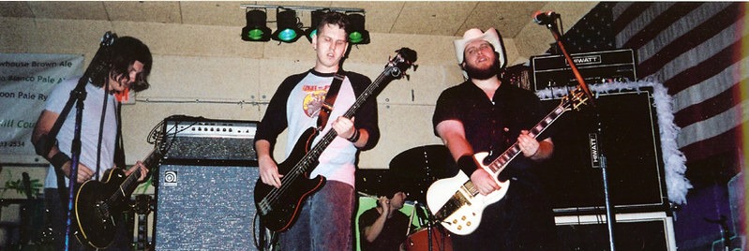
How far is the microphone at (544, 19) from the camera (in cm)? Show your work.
Edge pixels: (532, 17), (560, 17)
Physical size parallel to the image plane ~ 15.9 cm
Apparent size = 560 - 532 = 28 px
Focal length ~ 530 px
Depth = focal length * physical size / apparent size = 530 * 15.9 / 28 = 301.0 cm
